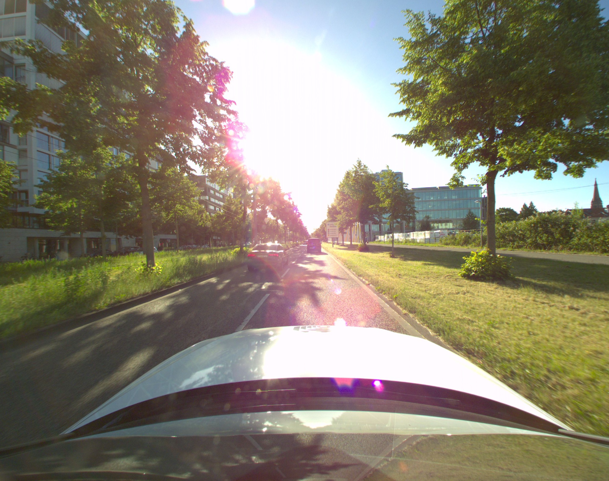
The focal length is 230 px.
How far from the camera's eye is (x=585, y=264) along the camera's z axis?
29.8 feet

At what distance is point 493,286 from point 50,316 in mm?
10333

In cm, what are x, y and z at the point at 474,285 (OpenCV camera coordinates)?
(504, 139, 692)

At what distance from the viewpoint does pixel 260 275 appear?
993cm

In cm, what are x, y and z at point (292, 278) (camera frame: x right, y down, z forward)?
(-65, 154, 898)

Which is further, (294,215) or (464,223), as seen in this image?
(464,223)

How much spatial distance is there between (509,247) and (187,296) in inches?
923

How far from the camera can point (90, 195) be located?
1755 cm

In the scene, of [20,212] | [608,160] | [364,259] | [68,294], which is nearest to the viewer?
[68,294]

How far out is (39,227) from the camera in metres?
35.4

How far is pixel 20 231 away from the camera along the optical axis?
3262cm

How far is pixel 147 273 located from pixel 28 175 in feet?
147

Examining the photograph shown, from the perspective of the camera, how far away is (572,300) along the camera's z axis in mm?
5180

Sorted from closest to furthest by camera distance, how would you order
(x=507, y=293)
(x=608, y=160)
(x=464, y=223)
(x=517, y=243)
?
(x=507, y=293), (x=608, y=160), (x=517, y=243), (x=464, y=223)

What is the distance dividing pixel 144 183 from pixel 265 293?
576cm

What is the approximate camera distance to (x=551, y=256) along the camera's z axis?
507 inches

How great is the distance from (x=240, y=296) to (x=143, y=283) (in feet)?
9.54

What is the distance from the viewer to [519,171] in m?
7.21

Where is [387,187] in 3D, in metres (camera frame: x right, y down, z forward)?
(6.03, -3.92, 17.45)

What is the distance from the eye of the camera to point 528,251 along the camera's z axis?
53.1 ft

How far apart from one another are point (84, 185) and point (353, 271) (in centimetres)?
2387

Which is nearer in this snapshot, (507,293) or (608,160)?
(507,293)
